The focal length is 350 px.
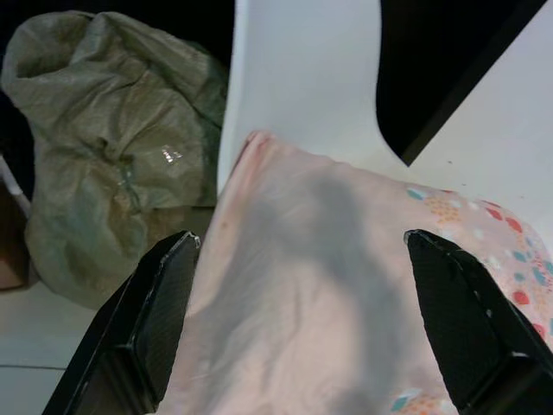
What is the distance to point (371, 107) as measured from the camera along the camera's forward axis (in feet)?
2.262

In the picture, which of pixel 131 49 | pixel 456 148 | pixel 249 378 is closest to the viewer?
pixel 249 378

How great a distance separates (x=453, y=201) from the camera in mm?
537

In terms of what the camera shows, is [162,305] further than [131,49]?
No

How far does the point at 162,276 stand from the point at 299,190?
1.321 feet

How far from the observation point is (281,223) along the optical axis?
45.2 centimetres

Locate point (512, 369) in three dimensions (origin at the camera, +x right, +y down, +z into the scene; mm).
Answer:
(43, 30, 64)

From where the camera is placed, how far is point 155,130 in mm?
526

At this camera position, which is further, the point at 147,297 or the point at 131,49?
the point at 131,49

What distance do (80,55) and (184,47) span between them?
134 millimetres

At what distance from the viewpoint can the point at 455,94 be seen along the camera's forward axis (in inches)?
23.95

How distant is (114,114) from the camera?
1.628 feet

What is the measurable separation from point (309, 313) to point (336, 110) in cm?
40.5

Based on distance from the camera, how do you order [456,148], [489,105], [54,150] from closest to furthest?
[54,150] → [489,105] → [456,148]

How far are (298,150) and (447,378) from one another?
0.466 m

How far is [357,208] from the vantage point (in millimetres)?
472

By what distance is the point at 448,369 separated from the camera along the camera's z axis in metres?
0.085

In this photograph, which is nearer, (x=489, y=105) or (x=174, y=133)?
(x=174, y=133)

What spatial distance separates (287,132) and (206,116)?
139 mm

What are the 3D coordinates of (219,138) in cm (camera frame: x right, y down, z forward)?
(-9.5, -10.7, 55.1)

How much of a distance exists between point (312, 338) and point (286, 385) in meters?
0.053

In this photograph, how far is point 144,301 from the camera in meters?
0.073

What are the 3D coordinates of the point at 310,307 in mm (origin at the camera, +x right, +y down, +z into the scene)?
(33, 110, 383)
